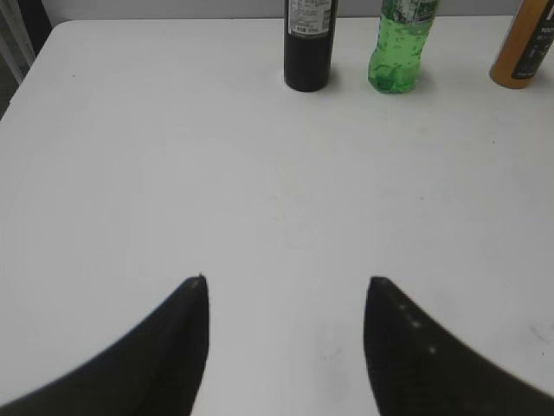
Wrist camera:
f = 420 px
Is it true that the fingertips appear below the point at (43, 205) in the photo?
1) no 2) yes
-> 2
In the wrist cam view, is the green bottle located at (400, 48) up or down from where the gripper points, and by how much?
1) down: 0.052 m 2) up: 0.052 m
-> 2
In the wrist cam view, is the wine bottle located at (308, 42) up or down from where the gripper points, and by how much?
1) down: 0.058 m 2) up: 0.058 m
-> 2
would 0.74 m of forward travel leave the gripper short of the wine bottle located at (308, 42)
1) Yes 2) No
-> 2
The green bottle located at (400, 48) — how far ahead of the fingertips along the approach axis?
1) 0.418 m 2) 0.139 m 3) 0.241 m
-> 1
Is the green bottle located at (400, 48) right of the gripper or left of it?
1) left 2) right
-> 2
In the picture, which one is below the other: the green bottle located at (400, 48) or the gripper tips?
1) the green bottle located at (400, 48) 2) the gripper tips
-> 2
